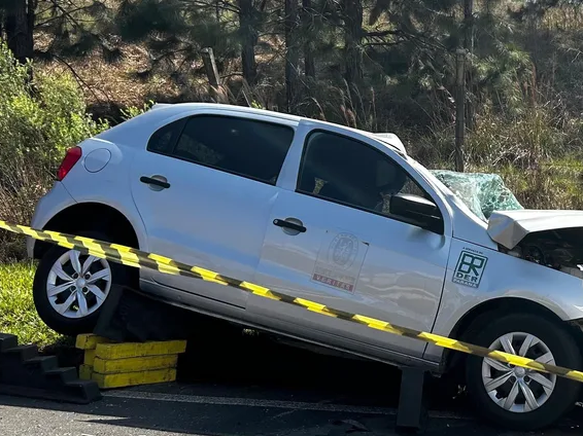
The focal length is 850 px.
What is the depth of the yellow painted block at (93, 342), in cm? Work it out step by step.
Edge pixels: (75, 342), (110, 340)
True size ≈ 24.3 cm
Size in the image = √((110 − 75)² + (342 − 340)²) = 35 px
Distance from the camera = focal length × true size ÷ size in the image = 850 × 24.3 ÷ 35 = 590.1 cm
